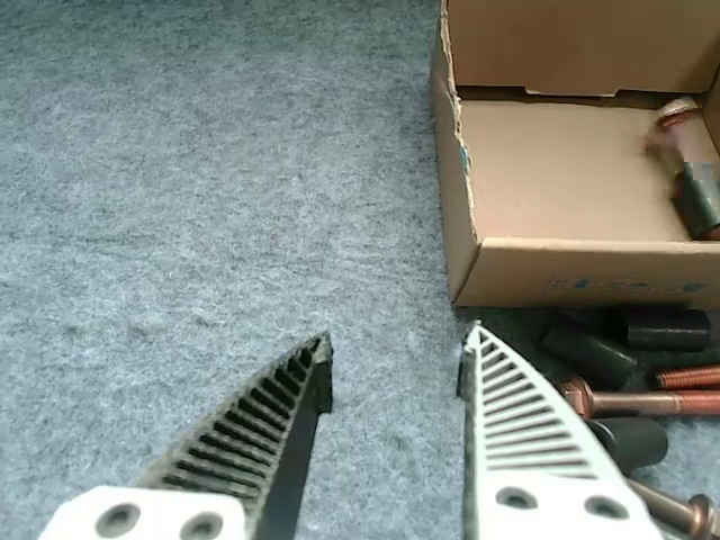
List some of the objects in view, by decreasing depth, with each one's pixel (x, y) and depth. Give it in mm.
cardboard box: [545, 109]; 278 mm
black cylinder: [696, 196]; 234 mm
black cylinder: [646, 327]; 202 mm
copper bolt: [707, 377]; 199 mm
black cylinder: [595, 358]; 197 mm
copper bolt: [588, 404]; 186 mm
black cylinder: [632, 443]; 170 mm
copper bolt: [698, 518]; 169 mm

